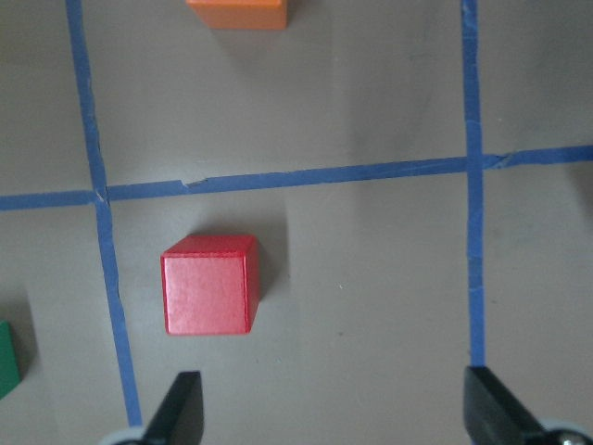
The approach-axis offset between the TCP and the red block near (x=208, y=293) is 0.081 m.
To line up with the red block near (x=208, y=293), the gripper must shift left.
